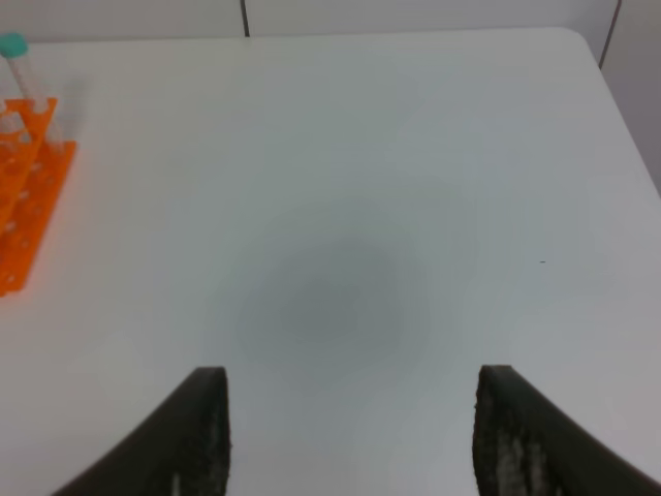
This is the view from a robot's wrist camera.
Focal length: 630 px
the teal cap alignment move from the gripper axis - 22.0 centimeters to the left / 3.5 centimeters up
end effector advance needed to reach the teal cap - 38.4 centimeters
